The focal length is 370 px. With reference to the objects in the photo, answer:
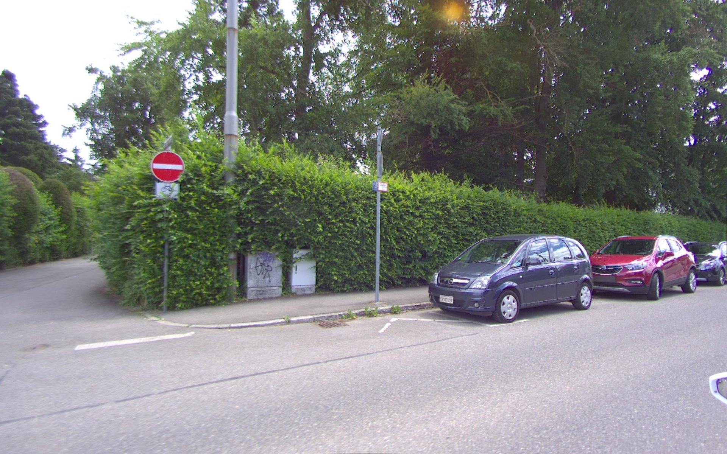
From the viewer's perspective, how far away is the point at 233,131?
27.1 feet

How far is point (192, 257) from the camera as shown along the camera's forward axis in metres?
7.60

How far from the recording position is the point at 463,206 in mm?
11422

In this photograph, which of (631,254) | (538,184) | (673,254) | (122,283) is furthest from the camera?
(538,184)

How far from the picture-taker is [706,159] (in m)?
25.6

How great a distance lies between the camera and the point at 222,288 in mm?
7865

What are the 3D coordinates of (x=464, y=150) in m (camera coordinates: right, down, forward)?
(5.07, -3.92, 19.15)

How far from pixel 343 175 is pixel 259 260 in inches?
118

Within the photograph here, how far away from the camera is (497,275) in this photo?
265 inches

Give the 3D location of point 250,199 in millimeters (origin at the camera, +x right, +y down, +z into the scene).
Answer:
(-2580, -641, 8301)

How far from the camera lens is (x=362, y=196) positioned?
9.59m

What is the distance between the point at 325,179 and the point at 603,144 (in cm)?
1478

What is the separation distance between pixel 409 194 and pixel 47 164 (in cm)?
3847

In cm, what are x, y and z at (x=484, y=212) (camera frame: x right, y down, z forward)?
(375, -54, 1187)

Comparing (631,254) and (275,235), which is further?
(631,254)

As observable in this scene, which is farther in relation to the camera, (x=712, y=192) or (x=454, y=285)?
(x=712, y=192)

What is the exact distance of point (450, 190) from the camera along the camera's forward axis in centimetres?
1133

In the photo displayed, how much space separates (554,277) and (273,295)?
5.95 m

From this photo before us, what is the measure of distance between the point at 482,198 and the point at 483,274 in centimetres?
575

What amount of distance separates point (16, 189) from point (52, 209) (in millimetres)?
2918

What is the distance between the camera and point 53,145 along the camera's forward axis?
3751 centimetres

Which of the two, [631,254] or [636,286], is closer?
[636,286]

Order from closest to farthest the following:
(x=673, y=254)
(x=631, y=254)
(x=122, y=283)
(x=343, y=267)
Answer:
(x=122, y=283) < (x=343, y=267) < (x=631, y=254) < (x=673, y=254)
